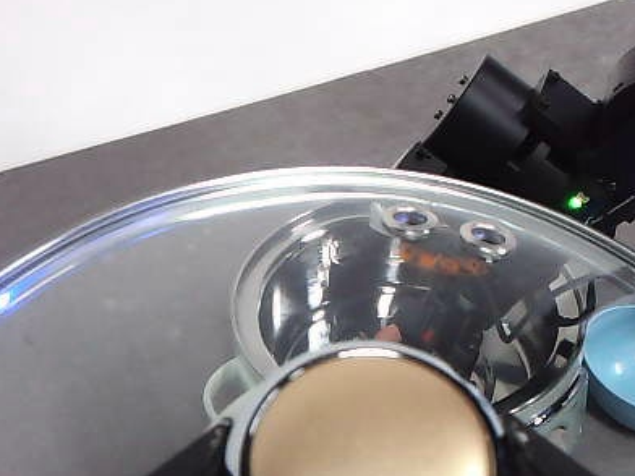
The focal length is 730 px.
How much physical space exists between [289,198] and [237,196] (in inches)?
0.55

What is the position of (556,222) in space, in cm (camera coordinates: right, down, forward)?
(6.7, -0.4, 20.3)

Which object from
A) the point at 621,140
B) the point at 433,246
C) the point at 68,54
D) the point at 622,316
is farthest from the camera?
the point at 68,54

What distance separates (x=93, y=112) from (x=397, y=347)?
32.92 inches

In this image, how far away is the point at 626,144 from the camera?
400 mm

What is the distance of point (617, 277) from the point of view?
7.63 inches

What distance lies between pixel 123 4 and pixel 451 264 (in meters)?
0.724

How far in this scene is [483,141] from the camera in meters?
0.425

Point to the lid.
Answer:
(83, 357)

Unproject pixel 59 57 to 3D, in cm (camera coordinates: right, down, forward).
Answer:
(-27.8, -19.4, 83.9)

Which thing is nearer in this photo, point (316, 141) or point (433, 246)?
point (433, 246)

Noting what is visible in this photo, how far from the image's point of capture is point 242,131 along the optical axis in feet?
3.023

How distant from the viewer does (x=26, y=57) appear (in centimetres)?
82.4

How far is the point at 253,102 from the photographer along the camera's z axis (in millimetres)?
974

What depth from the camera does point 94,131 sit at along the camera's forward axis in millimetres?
907

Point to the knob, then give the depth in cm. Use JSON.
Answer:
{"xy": [371, 465], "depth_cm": 10.2}

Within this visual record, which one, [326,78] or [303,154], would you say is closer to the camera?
[303,154]

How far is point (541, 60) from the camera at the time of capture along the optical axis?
39.99 inches
